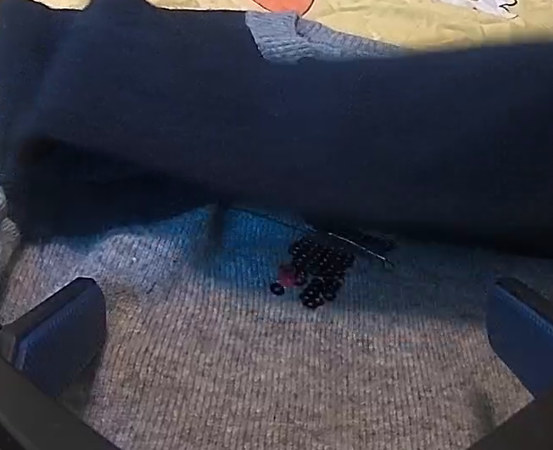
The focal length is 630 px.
Of point [521, 242] and point [13, 228], the camera is farther from point [521, 242].
Along the camera's viewing axis, point [46, 160] is 0.183 m out.
Measured from the camera, point [450, 212] is 0.204 m away.
Point [159, 439] sits 0.139 m from the camera.
